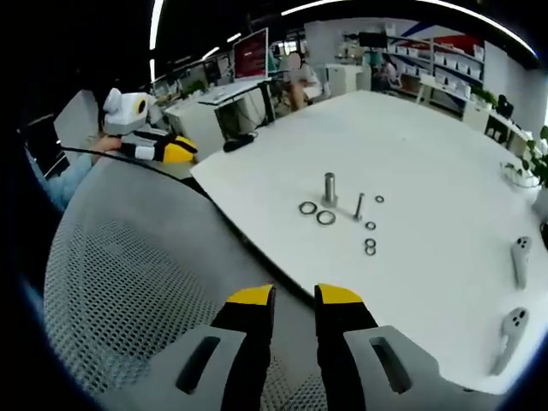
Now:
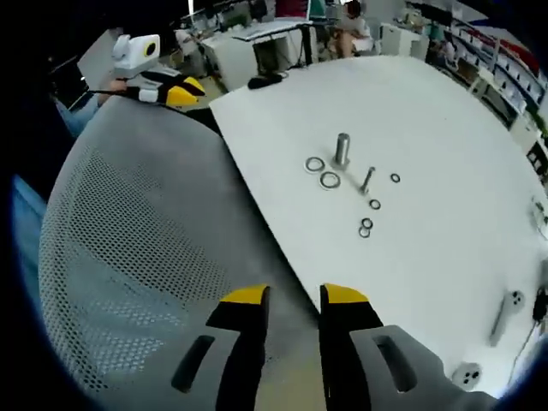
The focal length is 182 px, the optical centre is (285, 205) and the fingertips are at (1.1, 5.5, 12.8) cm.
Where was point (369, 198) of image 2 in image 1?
[364, 222]
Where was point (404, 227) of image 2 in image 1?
[402, 236]
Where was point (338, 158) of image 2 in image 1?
[328, 197]
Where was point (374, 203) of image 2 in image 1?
[370, 225]
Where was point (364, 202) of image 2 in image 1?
[361, 226]
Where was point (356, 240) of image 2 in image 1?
[364, 259]
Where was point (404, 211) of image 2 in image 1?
[397, 223]
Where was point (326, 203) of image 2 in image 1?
[327, 238]
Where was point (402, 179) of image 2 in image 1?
[387, 199]
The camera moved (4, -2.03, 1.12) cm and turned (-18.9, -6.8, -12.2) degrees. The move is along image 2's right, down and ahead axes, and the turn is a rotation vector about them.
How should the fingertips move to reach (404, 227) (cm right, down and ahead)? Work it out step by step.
Same point in image 1: (402, 236)
Lens distortion: significant, but it mostly cancels in the depth
With the camera's turn undone = (402, 236) rotated by (18.9, 6.8, 12.2) degrees = (428, 204)
Disparity in x = 428 - 404 = 24 px
Pixels from centre = 428 - 285 = 143 px
Depth = (focal length * move right - pixels from centre * move ahead) / disparity = (182 * 4 - 143 * 1.12) / 24 = (728 - 160.16) / 24 = 567.84 / 24 = 23.7 cm
Right of the camera ≈ 18.5 cm
Down from the camera ≈ 3.4 cm
From the fingertips = (right, down, depth) - fingertips = (18.5, 3.4, 23.7) - (1.1, 5.5, 12.8) = (17.4, -2.1, 10.9) cm
Between the fingers? no
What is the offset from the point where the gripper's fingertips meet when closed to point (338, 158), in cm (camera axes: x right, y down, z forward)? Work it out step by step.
Same point in image 1: (328, 197)
Lens distortion: too large to triangulate
Depth ≈ 28.3 cm
Right of the camera ≈ 8.8 cm
Down from the camera ≈ -7.7 cm
From the fingertips = (right, down, depth) - fingertips = (8.8, -7.7, 28.3) - (1.1, 5.5, 12.8) = (7.7, -13.2, 15.5) cm
Between the fingers? no
